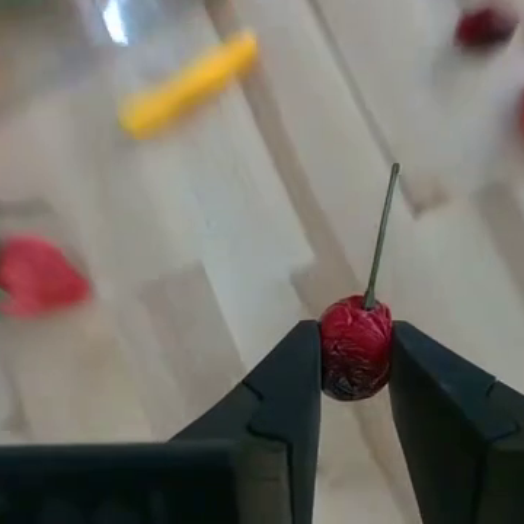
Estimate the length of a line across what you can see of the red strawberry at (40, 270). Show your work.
Real size ≈ 2.8 cm
Endpoints: (40, 239), (40, 315)
Apparent size = 315 − 239 = 76 px
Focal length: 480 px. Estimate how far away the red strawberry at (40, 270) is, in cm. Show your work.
Distance = focal length × real size ÷ apparent size = 480 × 2.8 ÷ 76 = 17.7 cm
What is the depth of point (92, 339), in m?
0.19
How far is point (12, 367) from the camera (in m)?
0.19
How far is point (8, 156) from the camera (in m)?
0.20
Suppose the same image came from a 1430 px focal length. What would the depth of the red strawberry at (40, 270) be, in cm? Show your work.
Distance = focal length × real size ÷ apparent size = 1430 × 2.8 ÷ 76 = 52.7 cm
